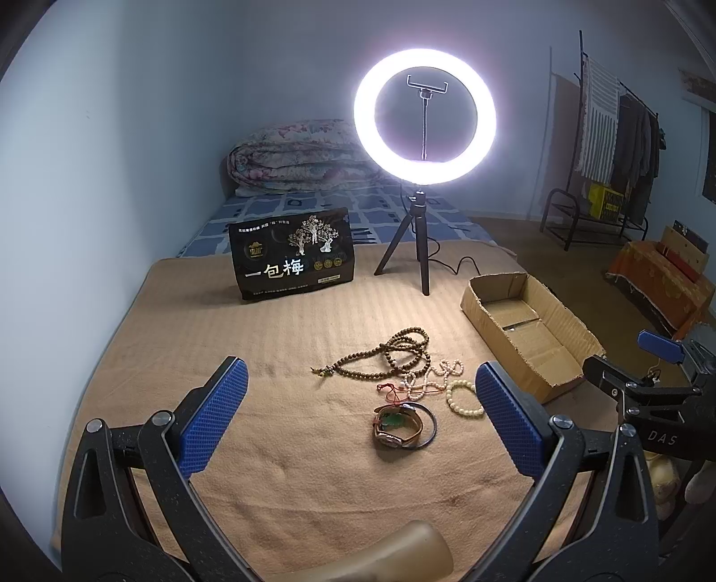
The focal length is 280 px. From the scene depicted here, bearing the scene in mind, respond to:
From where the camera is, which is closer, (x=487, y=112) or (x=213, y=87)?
(x=487, y=112)

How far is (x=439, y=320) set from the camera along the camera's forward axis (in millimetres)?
483

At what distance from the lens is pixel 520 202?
6.323 feet

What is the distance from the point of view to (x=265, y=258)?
493 mm

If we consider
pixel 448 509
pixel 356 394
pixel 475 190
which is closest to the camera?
pixel 448 509

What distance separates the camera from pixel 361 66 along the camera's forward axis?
4.040 ft

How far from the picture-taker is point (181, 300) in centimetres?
49.7

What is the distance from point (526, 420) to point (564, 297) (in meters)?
1.422

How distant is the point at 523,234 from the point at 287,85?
1.841 metres

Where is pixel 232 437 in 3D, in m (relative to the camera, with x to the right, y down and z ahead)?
(-0.158, 0.195, 0.282)

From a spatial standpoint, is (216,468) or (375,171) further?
(375,171)

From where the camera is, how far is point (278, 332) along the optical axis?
447 millimetres

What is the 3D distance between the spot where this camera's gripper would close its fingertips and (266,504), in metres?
0.246

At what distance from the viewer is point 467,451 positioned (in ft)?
0.900

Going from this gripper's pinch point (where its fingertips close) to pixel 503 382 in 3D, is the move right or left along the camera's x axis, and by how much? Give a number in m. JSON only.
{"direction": "right", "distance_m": 0.054}

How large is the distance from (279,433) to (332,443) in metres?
0.067

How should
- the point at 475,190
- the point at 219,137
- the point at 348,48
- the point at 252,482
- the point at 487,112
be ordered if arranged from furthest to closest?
the point at 475,190
the point at 348,48
the point at 219,137
the point at 487,112
the point at 252,482

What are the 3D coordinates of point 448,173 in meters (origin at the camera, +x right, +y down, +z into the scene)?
(0.169, -0.205, 0.474)

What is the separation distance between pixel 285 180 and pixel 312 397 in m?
1.047

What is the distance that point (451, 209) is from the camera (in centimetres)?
105.9

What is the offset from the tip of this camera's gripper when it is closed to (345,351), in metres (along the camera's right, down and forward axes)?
(-0.020, 0.072, 0.287)

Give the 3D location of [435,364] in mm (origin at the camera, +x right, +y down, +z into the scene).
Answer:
(117, 124, 397)

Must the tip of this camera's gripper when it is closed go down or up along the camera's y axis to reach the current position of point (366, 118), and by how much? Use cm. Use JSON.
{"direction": "up", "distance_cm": 30.7}

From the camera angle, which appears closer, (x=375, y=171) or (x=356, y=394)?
(x=356, y=394)

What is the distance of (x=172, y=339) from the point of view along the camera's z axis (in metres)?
0.409

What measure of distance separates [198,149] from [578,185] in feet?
8.753

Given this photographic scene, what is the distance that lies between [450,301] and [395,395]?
25.4 centimetres
